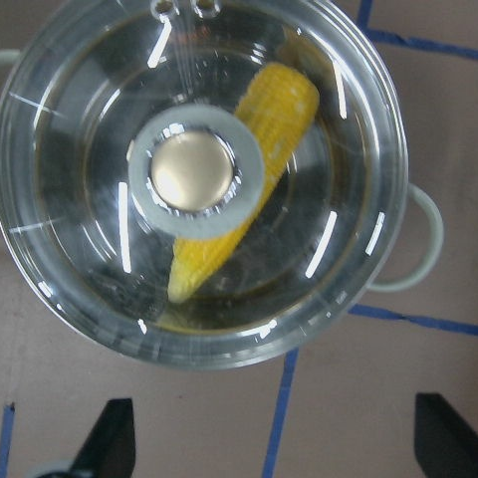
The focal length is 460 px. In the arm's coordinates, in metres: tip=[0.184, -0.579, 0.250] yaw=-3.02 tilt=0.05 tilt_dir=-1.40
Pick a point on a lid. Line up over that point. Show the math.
Lid: at (200, 154)
Going straight down, the gripper lands at: (257, 322)
Offset right in the picture ≈ -0.027 m
Offset up in the picture ≈ 0.095 m
Picture right, in the arm's axes = (cos(yaw), sin(yaw)) = (cos(-3.02), sin(-3.02)) = (-0.993, -0.121)
Picture up, in the arm's axes = (-sin(yaw), cos(yaw)) = (0.121, -0.993)
Move = offset right × picture right + offset up × picture up = -0.027 × (-0.993, -0.121) + 0.095 × (0.121, -0.993) = (0.038, -0.091) m
New position = tip + move = (0.184, -0.579) + (0.038, -0.091) = (0.222, -0.670) m
Length of the move = √(0.038² + (-0.091)²) = 0.099 m
Lined up to begin with (within 0.02 m)? 0.099 ≥ 0.02, so no
